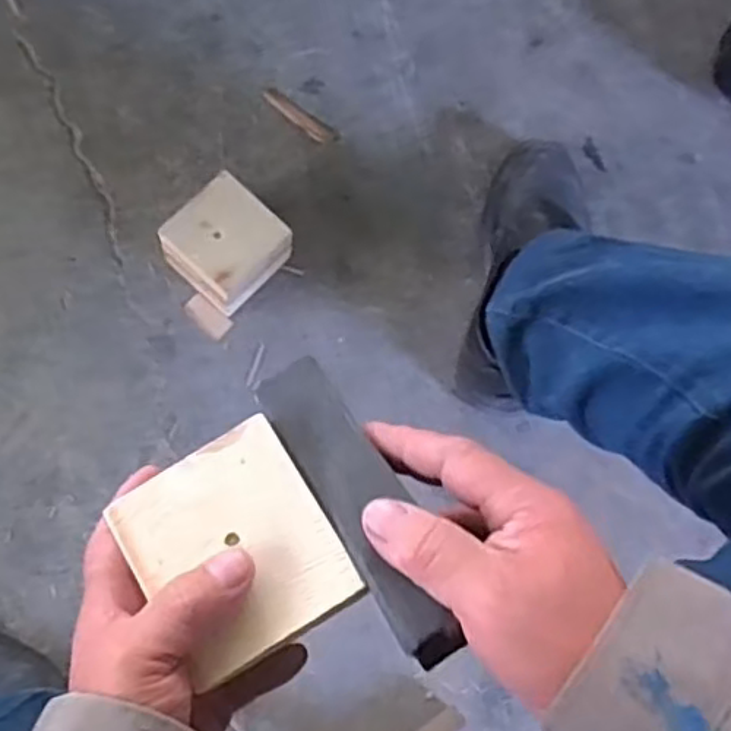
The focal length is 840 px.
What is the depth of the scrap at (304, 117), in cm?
86.4
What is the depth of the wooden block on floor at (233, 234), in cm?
80.2
